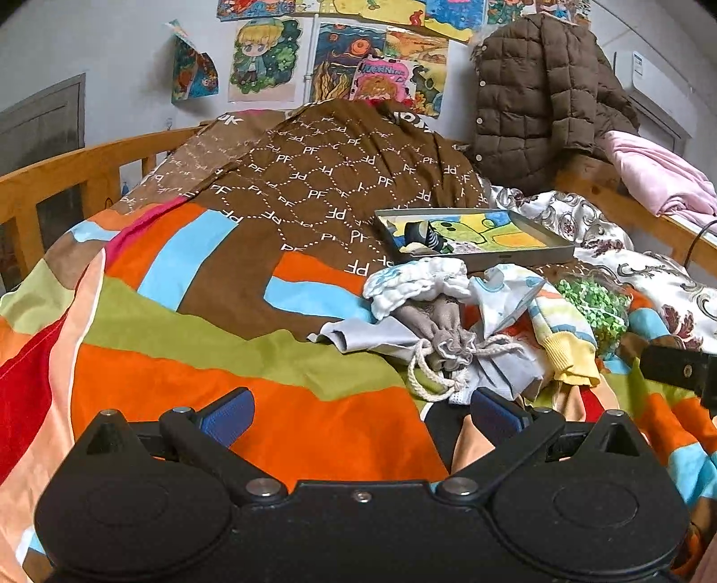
**Question:** Depth to the spot at (312, 37), please. (Unit: cm) Reply in plain English.
**Answer:** Approximately 95 centimeters.

**Question:** Could you tell me how far apart the spot at (347, 367) and the spot at (481, 63) really are? (Unit: cm) Reply in plain English.
**Answer:** My estimate is 116 centimeters.

**Question:** How far away from the viewer does the spot at (539, 106) sit? (Unit: cm) Reply in plain English.
**Answer:** It's roughly 79 centimeters from the lens.

**Question:** What's the spatial distance between the spot at (184, 291) and the spot at (539, 106)? (Unit: cm) Reply in plain English.
**Answer:** The distance is about 106 centimeters.

**Question:** distance camera the spot at (227, 106)
(Unit: cm) Reply in plain English.
**Answer:** Roughly 106 centimeters.

**Question:** Find the distance between the spot at (184, 291) and the camera. (Unit: cm) Reply in plain English.
**Answer:** Close to 28 centimeters.

**Question:** What's the camera depth reading for the spot at (313, 132)? (Unit: cm) Reply in plain English.
**Answer:** 77 centimeters, roughly.

**Question:** Judge whether the spot at (481, 63) lies more than 40 centimeters away from the camera.
**Answer:** yes

